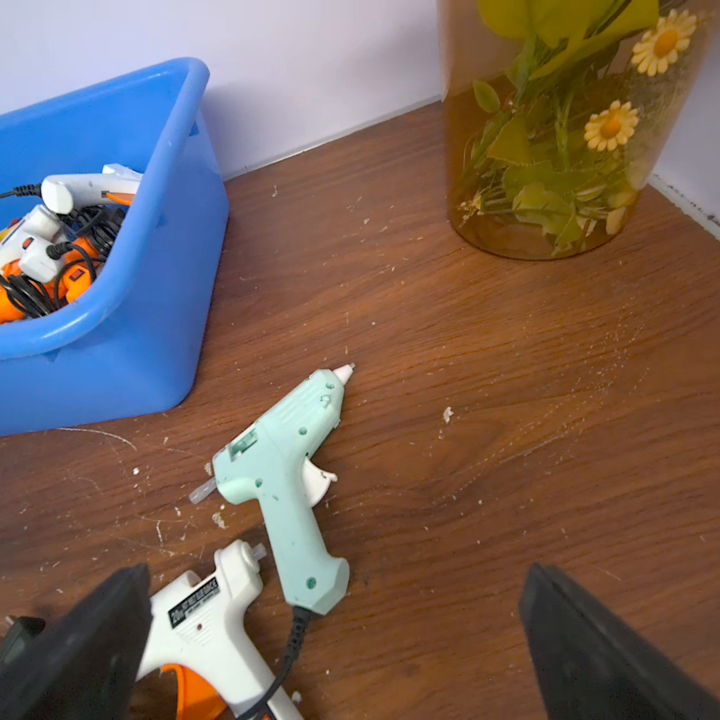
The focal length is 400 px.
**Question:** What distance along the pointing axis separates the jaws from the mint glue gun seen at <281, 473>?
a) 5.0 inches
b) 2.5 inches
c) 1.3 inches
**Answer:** a

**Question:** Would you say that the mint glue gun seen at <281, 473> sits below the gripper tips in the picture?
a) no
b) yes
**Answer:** a

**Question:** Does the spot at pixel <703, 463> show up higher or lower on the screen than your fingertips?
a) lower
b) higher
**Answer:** b

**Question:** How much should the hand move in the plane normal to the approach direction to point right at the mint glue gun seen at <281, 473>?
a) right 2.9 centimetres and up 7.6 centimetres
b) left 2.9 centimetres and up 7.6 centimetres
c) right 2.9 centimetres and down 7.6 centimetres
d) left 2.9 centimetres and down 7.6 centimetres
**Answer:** d

